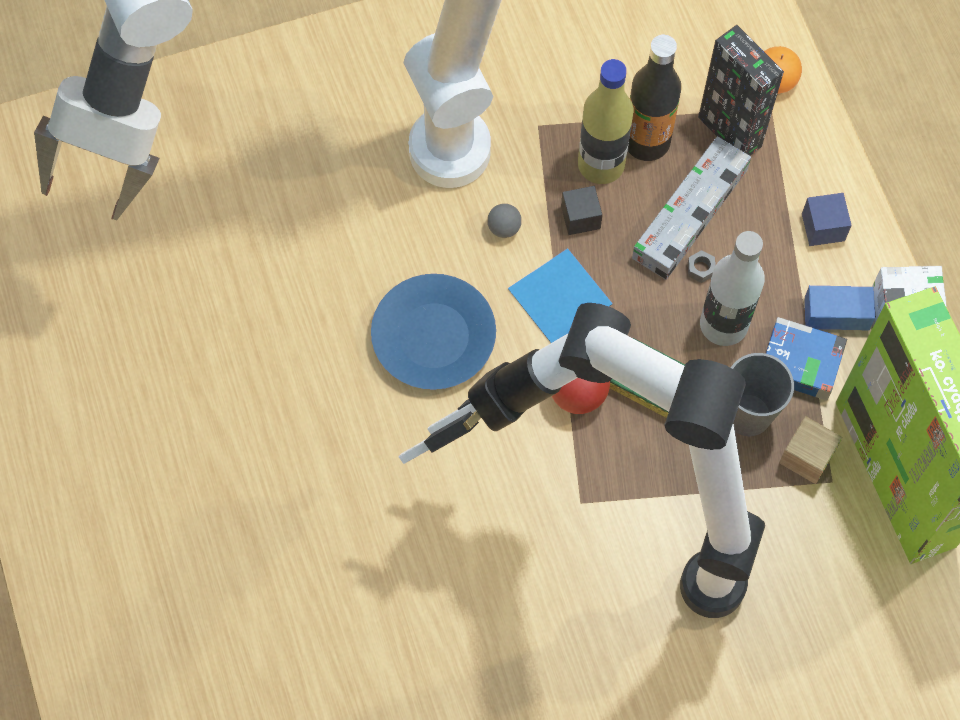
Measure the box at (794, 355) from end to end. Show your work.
Actual span ≈ 8.8 cm
Edges: (767, 347), (837, 370)
Apparent span = √((837 − 767)² + (370 − 347)²) = 74 px
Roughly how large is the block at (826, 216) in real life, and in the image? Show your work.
Actual span ≈ 5.9 cm
Edges: (823, 195), (830, 242)
Apparent span = √((830 − 823)² + (242 − 195)²) = 48 px
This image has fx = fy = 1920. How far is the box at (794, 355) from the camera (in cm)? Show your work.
Depth = focal length × actual span / apparent span = 1920 × 8.8 / 74 = 228.3 cm
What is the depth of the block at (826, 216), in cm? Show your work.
Depth = focal length × actual span / apparent span = 1920 × 5.9 / 48 = 236.0 cm
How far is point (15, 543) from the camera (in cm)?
225.3
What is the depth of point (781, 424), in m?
2.309
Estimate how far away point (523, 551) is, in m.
2.251
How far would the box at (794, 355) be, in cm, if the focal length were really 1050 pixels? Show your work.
Depth = focal length × actual span / apparent span = 1050 × 8.8 / 74 = 124.9 cm
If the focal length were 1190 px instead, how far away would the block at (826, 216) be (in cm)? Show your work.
Depth = focal length × actual span / apparent span = 1190 × 5.9 / 48 = 146.3 cm
